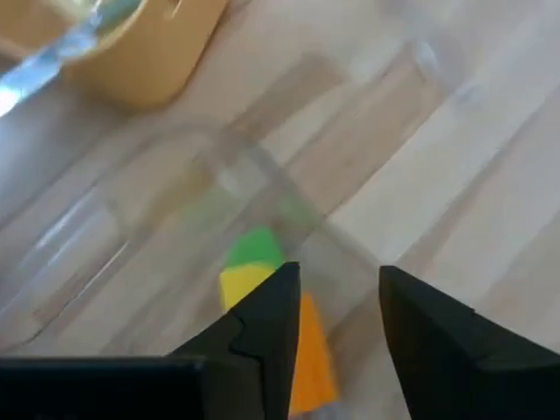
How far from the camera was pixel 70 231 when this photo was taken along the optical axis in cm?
25.9

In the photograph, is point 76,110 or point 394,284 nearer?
point 394,284

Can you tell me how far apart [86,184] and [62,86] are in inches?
2.85

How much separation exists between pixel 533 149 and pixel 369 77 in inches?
4.72

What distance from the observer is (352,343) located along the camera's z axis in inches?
9.25

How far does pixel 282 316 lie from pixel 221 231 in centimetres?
17.9

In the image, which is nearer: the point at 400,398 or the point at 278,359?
the point at 278,359

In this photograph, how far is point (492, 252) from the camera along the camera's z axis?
0.767 ft

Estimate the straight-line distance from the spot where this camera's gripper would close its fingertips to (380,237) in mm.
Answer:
141

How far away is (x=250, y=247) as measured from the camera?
243 mm

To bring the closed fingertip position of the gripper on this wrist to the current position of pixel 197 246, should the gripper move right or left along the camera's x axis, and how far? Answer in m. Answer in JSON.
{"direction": "left", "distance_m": 0.071}

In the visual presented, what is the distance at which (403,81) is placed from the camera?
0.25 meters

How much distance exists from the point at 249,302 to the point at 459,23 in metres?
0.26

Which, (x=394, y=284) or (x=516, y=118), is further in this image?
(x=516, y=118)

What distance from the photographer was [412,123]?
248 millimetres

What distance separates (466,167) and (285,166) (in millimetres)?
120

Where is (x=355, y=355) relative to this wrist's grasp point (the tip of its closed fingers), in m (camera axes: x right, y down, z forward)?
(0.030, 0.072, 0.126)

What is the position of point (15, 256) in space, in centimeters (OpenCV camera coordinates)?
(-17.4, 3.1, 26.0)

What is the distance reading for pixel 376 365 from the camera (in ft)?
0.76

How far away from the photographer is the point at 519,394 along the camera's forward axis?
45 millimetres

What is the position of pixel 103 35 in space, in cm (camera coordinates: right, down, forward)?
(-9.0, -8.9, 19.9)

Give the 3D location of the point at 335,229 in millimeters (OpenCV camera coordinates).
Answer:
(36, 13, 244)

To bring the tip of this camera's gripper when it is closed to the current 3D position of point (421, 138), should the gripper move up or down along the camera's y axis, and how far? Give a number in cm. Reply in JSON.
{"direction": "up", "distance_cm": 6.8}

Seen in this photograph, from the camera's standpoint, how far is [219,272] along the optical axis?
0.25 metres

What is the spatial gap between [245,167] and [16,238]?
0.16 metres
